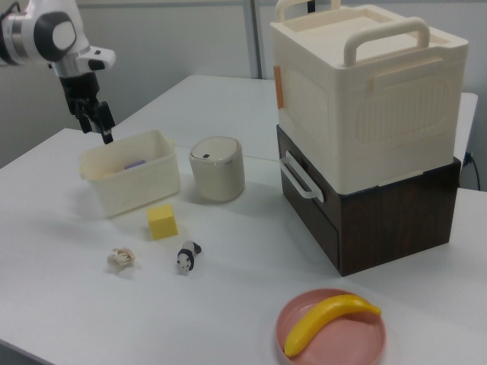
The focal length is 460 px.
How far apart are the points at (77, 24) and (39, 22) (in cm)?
11.1
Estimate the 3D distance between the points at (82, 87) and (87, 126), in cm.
15.0
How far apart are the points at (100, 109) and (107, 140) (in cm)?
8.2
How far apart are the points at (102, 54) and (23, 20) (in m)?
0.176
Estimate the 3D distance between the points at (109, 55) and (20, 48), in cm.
18.6
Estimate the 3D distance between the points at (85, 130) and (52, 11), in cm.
32.1
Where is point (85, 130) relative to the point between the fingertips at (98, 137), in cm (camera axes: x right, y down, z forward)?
-3.7, -1.8, 1.8
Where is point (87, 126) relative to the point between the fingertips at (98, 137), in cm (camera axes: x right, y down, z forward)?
-3.2, -2.8, 2.0
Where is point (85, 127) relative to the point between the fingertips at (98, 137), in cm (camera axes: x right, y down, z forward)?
-3.6, -2.5, 1.6
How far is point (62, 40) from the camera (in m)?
0.870
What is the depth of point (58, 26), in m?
0.854
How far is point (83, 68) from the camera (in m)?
0.965
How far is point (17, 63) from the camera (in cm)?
88.7
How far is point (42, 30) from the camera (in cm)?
83.3
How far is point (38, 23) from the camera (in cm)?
83.0
